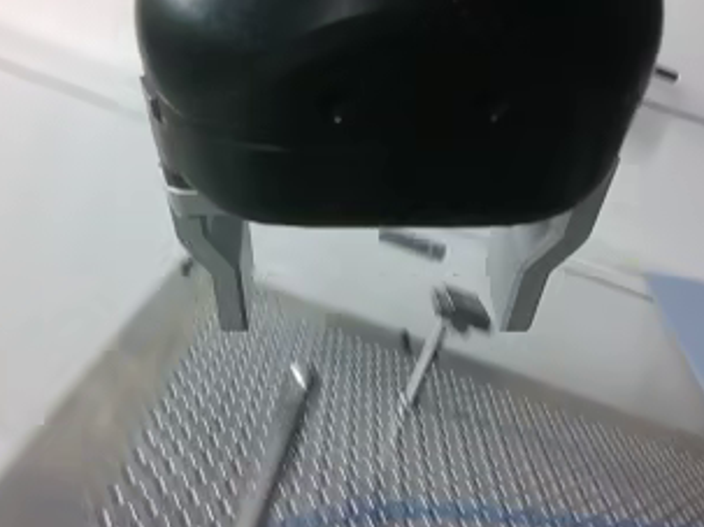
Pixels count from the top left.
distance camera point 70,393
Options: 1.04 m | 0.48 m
0.48 m
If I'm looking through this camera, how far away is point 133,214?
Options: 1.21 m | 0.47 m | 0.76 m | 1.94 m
1.21 m
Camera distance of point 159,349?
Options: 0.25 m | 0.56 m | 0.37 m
0.56 m
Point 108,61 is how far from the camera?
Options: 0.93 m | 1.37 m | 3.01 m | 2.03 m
1.37 m
